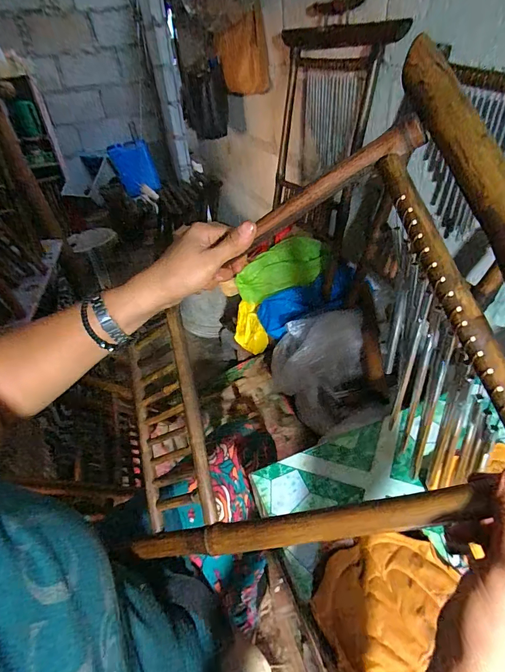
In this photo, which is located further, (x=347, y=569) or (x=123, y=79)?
(x=123, y=79)

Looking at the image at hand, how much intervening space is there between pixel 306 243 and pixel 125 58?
2081mm

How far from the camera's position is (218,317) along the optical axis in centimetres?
138.8

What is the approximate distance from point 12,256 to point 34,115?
5.232ft

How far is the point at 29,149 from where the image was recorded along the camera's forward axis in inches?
87.24

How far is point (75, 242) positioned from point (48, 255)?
0.882 m

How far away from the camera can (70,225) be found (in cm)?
242.8

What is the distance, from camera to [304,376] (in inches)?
27.01

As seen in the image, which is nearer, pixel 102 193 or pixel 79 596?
pixel 79 596

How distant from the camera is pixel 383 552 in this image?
0.359m

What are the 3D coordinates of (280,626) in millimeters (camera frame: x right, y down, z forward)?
(62, 636, 798)

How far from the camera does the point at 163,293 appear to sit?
0.337m

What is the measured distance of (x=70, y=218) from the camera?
241.5 centimetres

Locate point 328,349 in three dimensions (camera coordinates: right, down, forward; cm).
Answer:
(14.3, 2.4, 67.6)

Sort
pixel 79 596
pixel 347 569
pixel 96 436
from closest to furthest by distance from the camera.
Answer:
1. pixel 79 596
2. pixel 347 569
3. pixel 96 436

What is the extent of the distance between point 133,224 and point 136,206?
0.125 metres

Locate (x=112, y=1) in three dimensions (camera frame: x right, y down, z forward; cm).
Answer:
(-78.0, -186.2, 194.3)

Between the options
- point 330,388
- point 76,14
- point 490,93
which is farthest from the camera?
point 76,14

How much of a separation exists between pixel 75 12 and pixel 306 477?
2.841 m

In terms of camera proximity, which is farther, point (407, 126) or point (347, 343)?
point (347, 343)

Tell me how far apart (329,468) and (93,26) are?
2.763 metres

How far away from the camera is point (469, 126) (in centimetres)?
23.1

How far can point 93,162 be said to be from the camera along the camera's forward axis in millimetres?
2435
